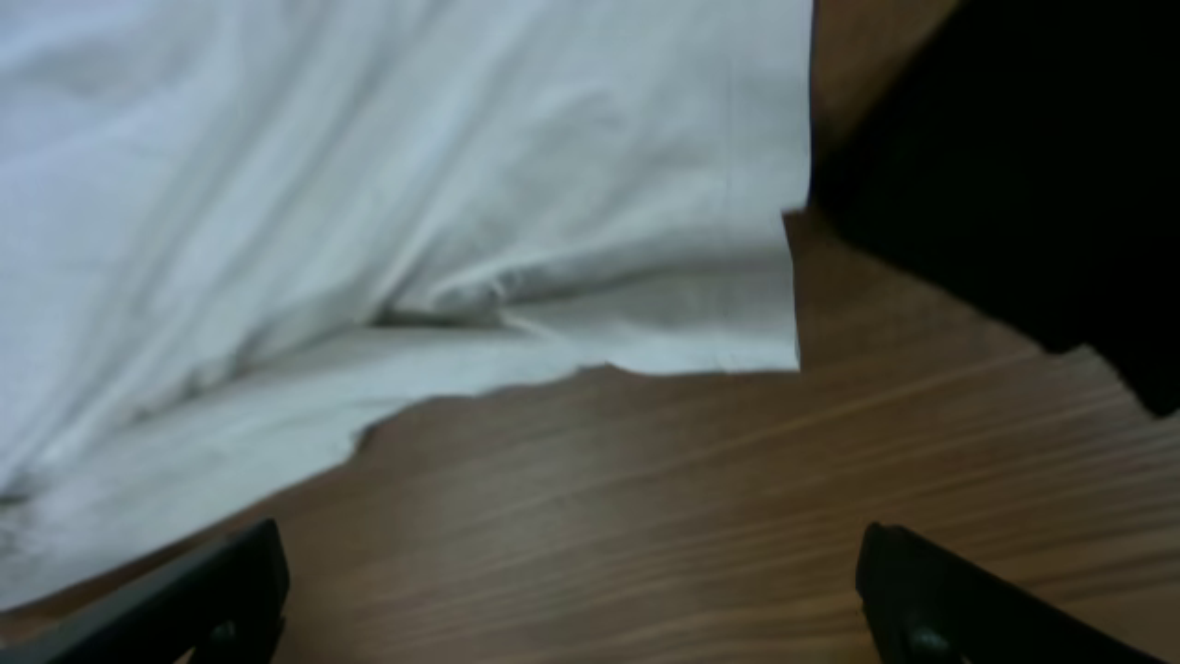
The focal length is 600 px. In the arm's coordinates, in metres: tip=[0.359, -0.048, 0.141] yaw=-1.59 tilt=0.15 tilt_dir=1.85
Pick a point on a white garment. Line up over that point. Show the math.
White garment: pixel (365, 205)
Where the gripper would land: (645, 241)
Gap right in the picture ≈ -0.114 m
Gap up in the picture ≈ 0.009 m
Picture right, in the arm's axes = (cos(yaw), sin(yaw)) = (cos(-1.59), sin(-1.59)) = (-0.019, -1.000)
Picture up, in the arm's axes = (-sin(yaw), cos(yaw)) = (1.000, -0.019)
Move = gap right * picture right + gap up * picture up = -0.114 * (-0.019, -1.000) + 0.009 * (1.000, -0.019) = (0.011, 0.114) m
Target = tip + move = (0.359, -0.048) + (0.011, 0.114) = (0.370, 0.066) m
Length of the move = sqrt(0.011^2 + 0.114^2) = 0.115 m
Lined up before moving (within 0.02 m)? 0.115 >= 0.02, so no
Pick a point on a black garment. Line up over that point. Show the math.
Black garment: pixel (998, 183)
Where the gripper would land: (645, 241)
Gap right in the picture ≈ 0.114 m
Gap up in the picture ≈ 0.029 m
Picture right, in the arm's axes = (cos(yaw), sin(yaw)) = (cos(-1.59), sin(-1.59)) = (-0.019, -1.000)
Picture up, in the arm's axes = (-sin(yaw), cos(yaw)) = (1.000, -0.019)
Move = gap right * picture right + gap up * picture up = 0.114 * (-0.019, -1.000) + 0.029 * (1.000, -0.019) = (0.027, -0.115) m
Target = tip + move = (0.359, -0.048) + (0.027, -0.115) = (0.386, -0.163) m
Length of the move = sqrt(0.027^2 + (-0.115)^2) = 0.118 m
Lined up before moving (within 0.02 m)? 0.118 >= 0.02, so no
